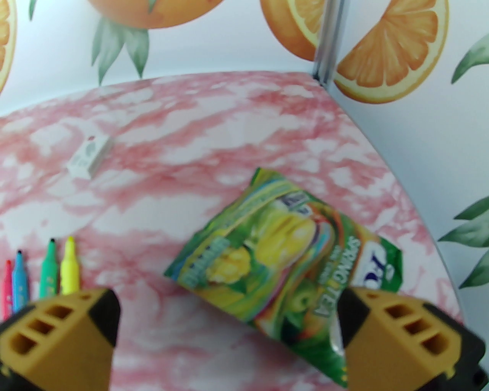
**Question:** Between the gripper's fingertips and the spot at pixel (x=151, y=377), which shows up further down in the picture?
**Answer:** the spot at pixel (x=151, y=377)

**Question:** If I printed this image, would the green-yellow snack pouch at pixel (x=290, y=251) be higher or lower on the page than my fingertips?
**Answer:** higher

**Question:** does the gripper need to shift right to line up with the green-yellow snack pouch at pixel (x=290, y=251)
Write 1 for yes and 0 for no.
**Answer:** 1

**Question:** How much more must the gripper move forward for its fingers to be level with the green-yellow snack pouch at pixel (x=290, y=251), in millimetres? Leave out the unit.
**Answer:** 64

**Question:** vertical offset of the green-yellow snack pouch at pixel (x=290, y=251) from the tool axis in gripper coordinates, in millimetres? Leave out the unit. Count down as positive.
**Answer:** 28

